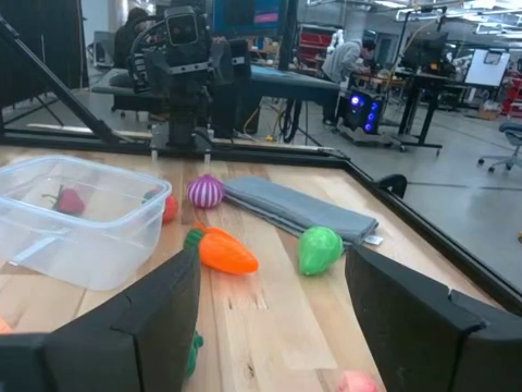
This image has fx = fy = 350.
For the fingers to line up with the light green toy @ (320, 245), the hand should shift eight centimetres right.
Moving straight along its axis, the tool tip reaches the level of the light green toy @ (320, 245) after twenty-six centimetres.
